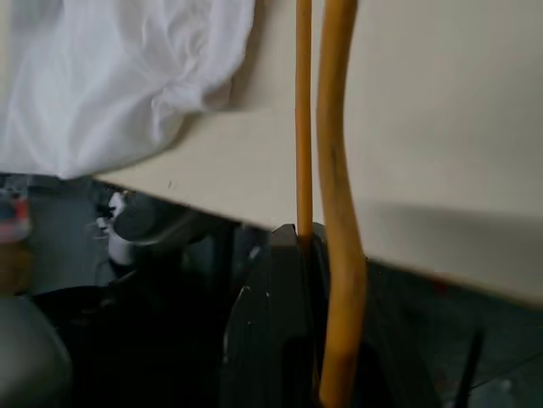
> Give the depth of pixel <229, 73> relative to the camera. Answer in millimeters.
160
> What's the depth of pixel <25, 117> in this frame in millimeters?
253
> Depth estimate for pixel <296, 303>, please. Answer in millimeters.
63
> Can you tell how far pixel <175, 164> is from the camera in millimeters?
208
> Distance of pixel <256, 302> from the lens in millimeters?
65
